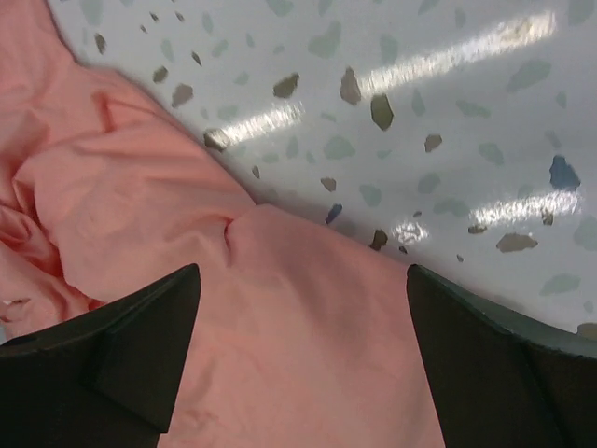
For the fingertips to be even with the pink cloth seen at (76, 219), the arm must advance 100 mm.
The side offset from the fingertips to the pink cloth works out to 173 mm left.
